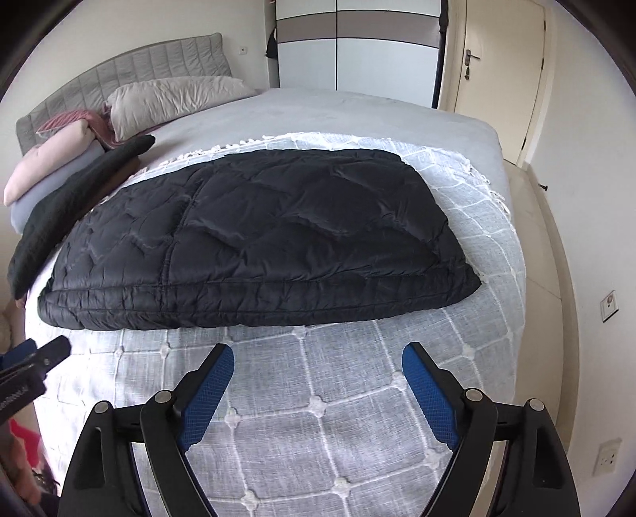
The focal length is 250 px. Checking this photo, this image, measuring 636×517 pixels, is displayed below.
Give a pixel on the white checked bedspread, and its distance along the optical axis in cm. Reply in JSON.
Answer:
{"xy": [318, 402], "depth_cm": 17.4}

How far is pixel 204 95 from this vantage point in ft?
3.36

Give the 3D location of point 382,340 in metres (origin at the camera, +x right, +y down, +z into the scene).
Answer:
(0.055, 0.052, 0.204)

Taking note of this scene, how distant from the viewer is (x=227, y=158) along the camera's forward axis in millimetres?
304

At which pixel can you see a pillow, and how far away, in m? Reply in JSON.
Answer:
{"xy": [171, 100], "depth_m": 0.892}

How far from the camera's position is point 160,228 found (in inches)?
8.23

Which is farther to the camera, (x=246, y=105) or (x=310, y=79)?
(x=310, y=79)

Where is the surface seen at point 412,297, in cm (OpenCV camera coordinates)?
(7.8, 1.5, 19.6)

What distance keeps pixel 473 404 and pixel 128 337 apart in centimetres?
30.1

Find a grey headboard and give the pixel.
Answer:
(119, 68)

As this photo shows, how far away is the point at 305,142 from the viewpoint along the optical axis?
0.52 meters

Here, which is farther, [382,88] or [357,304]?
[382,88]

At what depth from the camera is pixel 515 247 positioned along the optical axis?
0.876 feet

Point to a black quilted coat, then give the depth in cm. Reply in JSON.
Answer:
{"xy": [258, 243], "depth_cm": 19.8}

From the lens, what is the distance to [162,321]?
19.1 centimetres

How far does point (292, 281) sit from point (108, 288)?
0.637 feet

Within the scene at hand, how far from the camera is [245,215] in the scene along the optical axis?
0.696 feet

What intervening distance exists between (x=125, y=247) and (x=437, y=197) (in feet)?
1.42

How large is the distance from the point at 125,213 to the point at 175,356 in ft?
0.66

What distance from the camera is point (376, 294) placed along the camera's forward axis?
0.20m
